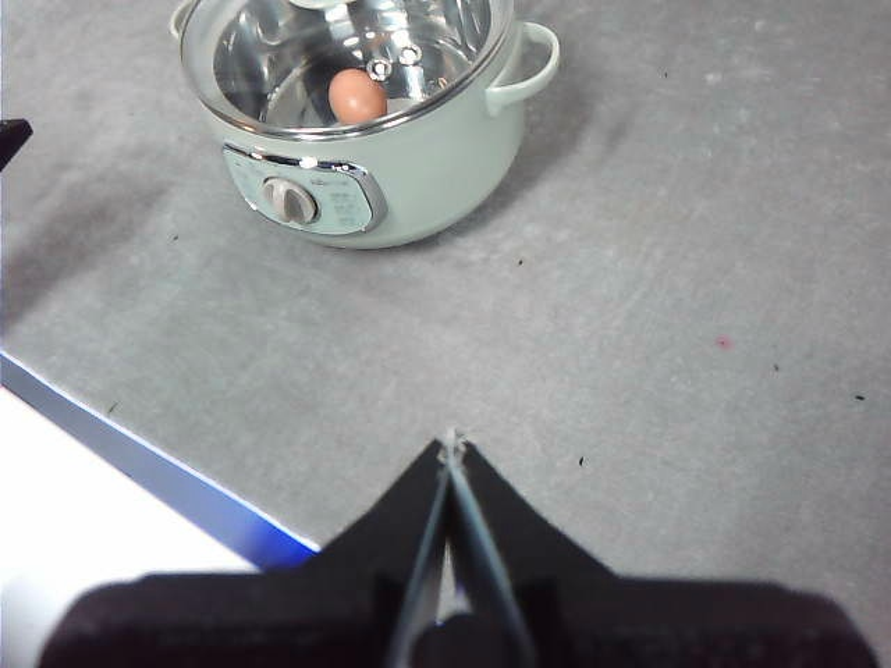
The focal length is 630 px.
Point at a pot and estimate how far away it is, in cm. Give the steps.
Location: (419, 155)
Edges: (212, 124), (524, 124)
Span in the image = 524 − 212 = 312 px
Actual span ≈ 22.5 cm
Distance = focal length × actual span / span in the image = 630 × 22.5 / 312 = 45.4 cm
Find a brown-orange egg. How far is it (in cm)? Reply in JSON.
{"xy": [358, 95], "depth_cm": 47.7}
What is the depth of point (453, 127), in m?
0.416
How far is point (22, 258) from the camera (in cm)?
55.0
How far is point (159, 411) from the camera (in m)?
0.462
